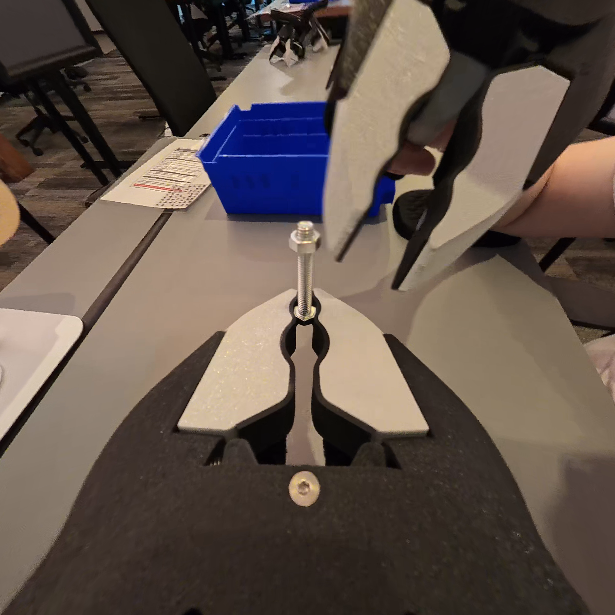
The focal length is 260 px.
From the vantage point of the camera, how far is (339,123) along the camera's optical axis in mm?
92

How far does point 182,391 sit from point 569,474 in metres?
0.31

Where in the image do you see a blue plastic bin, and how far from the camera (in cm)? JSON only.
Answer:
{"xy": [266, 166], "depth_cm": 37.1}

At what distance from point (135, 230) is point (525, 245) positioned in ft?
2.04

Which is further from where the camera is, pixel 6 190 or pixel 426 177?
pixel 426 177

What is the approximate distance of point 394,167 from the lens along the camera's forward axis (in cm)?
15.6

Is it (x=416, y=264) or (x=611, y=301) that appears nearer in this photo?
(x=416, y=264)

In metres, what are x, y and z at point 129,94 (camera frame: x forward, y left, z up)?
(3.322, 2.291, 2.749)

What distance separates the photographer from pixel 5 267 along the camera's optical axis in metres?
1.50

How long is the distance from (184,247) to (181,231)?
0.148 ft

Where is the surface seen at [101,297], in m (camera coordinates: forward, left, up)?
(0.360, 0.288, 0.014)

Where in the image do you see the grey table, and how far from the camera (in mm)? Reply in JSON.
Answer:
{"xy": [166, 332], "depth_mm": 319}

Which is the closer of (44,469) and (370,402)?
(370,402)

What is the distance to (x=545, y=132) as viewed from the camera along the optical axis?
92 mm

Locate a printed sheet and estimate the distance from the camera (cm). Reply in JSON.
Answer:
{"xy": [169, 179], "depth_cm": 54.2}

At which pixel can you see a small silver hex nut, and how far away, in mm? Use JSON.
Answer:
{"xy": [304, 245], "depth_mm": 85}

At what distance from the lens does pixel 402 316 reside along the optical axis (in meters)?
0.32

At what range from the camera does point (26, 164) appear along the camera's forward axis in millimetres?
2150

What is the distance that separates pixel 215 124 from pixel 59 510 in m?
0.94

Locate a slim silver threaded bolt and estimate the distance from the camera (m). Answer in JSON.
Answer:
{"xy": [303, 279], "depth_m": 0.098}

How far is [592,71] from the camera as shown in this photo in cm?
9.1

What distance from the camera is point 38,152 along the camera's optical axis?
7.792 feet
